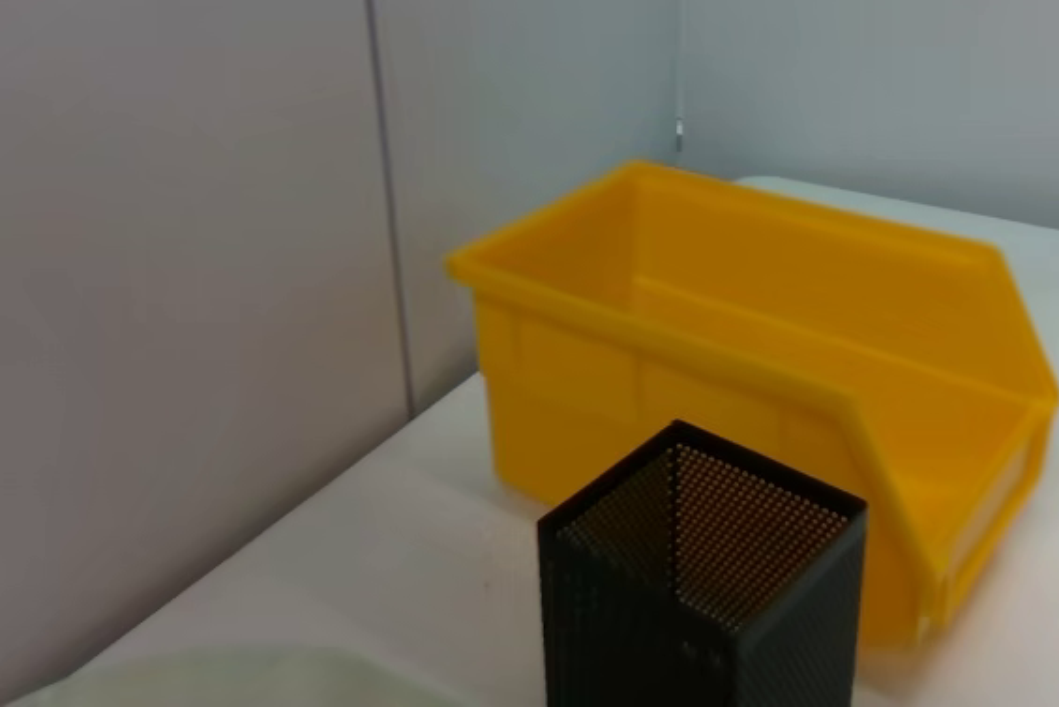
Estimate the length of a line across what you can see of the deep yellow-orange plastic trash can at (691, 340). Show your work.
Actual size ≈ 24.8 cm
Opposite edges: (472, 244), (1030, 489)
Apparent size = sqrt((1030 - 472)^2 + (489 - 244)^2) = 609 px
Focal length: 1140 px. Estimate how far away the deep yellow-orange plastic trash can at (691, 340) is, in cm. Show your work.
Distance from the camera = focal length * actual size / apparent size = 1140 * 24.8 / 609 = 46.4 cm
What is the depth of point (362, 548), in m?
0.488
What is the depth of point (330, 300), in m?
0.518
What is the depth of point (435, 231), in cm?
58.5
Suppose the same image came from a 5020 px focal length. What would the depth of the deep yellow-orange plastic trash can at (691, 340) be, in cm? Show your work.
Distance from the camera = focal length * actual size / apparent size = 5020 * 24.8 / 609 = 204.4 cm
